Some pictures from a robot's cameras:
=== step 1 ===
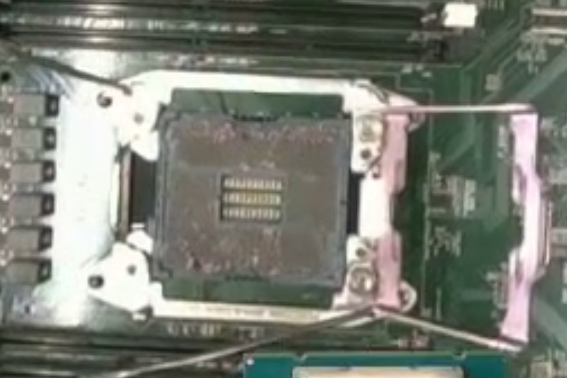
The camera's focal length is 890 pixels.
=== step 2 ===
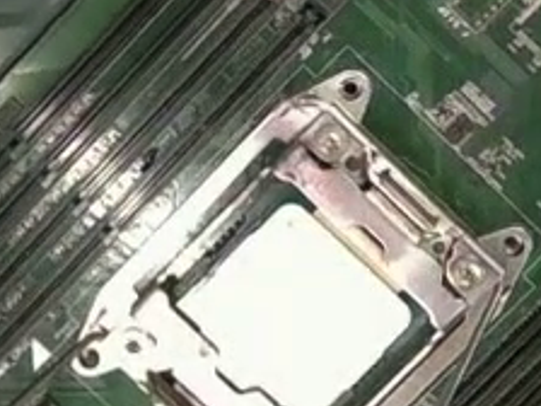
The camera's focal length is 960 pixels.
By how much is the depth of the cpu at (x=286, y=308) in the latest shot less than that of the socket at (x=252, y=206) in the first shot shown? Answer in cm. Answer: 4 centimeters
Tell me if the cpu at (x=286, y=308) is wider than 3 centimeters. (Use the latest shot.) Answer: yes
